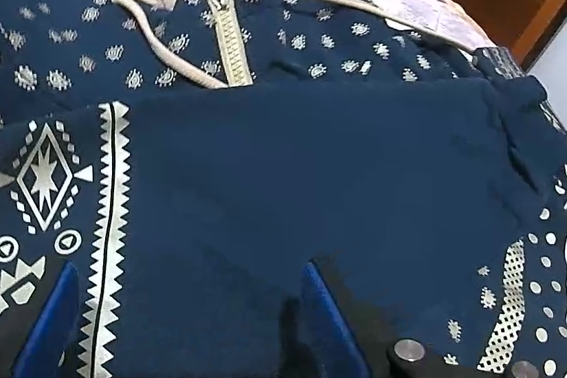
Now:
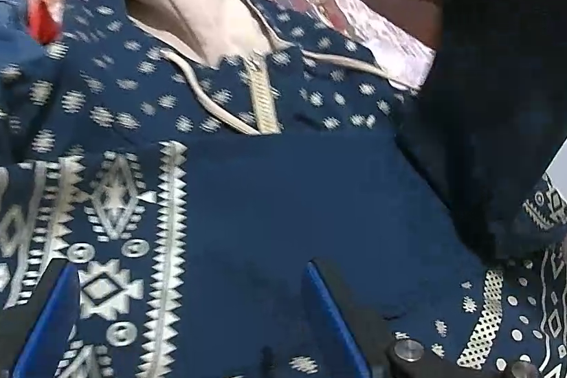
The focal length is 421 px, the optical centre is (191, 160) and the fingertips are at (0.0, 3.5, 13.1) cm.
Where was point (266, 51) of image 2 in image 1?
out of view
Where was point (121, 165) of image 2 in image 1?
[49, 138]
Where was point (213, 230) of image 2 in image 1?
[163, 215]
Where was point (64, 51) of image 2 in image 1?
out of view
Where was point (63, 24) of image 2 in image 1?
out of view
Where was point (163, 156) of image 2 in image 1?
[102, 122]
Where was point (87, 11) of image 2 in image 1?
out of view
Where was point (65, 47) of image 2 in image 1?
out of view
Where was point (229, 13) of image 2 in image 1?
out of view
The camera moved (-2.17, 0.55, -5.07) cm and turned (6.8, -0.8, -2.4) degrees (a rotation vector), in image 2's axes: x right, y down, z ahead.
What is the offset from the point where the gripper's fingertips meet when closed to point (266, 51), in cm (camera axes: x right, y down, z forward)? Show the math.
Match in image 1: out of view, so can't triangulate
Depth by eye ≈ 31.2 cm
Right of the camera ≈ 5.7 cm
Down from the camera ≈ -8.4 cm
From the fingertips = (right, down, depth) − fingertips = (5.7, -8.4, 31.2) − (0.0, 3.5, 13.1) = (5.7, -11.9, 18.1) cm
Is that point where the fingertips would close? no
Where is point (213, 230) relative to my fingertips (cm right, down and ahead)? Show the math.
Match in image 1: (163, 215)
Lens distortion: small
Corrected for the turn = (163, 215) rotated by (-6.8, 0.8, 2.4) degrees = (165, 266)
Shift in x = 165 − 213 = -48 px
Pixels from centre = 165 − 191 = -26 px
Depth = (focal length × move right − pixels from centre × move ahead) / shift = (421 × (-2.17) − (-26) × (-5.07)) / (-48) = (-913.57 − 131.82) / (-48) = -1045.39 / (-48) = 21.8 cm
Right of the camera = (x − centre x) × depth / focal length = (213 − 191) × 21.8 / 421 = 1.1 cm
Down from the camera = (y − centre y) × depth / focal length = (230 − 160) × 21.8 / 421 = 3.6 cm
From the fingertips = (right, down, depth) − fingertips = (1.1, 3.6, 21.8) − (0.0, 3.5, 13.1) = (1.1, 0.1, 8.7) cm
Is that point where the fingertips would close? no
